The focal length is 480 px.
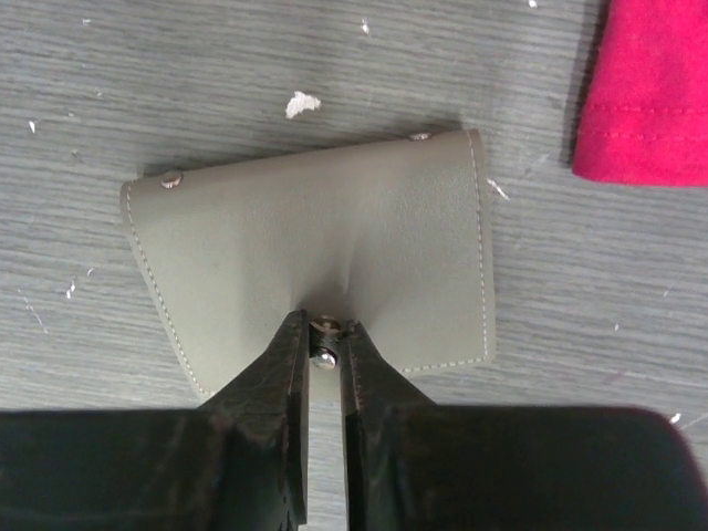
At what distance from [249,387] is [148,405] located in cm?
12.2

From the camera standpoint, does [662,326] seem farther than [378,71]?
Yes

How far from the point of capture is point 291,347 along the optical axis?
4.43 inches

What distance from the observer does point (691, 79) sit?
120 mm

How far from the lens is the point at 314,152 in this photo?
0.452 ft

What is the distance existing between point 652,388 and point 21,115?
236 mm

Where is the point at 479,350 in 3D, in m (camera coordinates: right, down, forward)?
(0.041, 0.028, 0.158)

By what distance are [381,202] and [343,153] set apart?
0.018 metres

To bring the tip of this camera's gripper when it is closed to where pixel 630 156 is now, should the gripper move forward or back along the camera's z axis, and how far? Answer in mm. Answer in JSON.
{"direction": "back", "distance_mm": 19}

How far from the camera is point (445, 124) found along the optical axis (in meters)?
0.142

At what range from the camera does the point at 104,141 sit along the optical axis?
143mm

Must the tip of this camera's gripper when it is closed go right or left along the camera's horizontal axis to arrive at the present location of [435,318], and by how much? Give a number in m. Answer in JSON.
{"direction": "right", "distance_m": 0.034}

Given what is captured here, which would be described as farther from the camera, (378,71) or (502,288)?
(502,288)

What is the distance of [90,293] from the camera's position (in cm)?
16.6

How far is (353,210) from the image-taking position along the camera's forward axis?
5.41 inches

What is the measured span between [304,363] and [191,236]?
0.060 meters

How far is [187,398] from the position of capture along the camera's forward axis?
18.6 centimetres

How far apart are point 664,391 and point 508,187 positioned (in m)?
0.106

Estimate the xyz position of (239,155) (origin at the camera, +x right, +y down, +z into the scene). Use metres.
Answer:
(-0.035, -0.034, 0.146)

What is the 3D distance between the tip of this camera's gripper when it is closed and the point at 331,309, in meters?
0.006

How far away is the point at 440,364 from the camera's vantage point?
16.0cm

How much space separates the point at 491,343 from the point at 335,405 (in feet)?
0.221

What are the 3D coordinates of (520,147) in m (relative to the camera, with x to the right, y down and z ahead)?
(0.050, -0.035, 0.145)

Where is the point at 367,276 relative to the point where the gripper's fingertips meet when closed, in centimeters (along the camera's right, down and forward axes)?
(1.2, -1.7, -0.4)

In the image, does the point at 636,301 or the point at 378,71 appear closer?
the point at 378,71
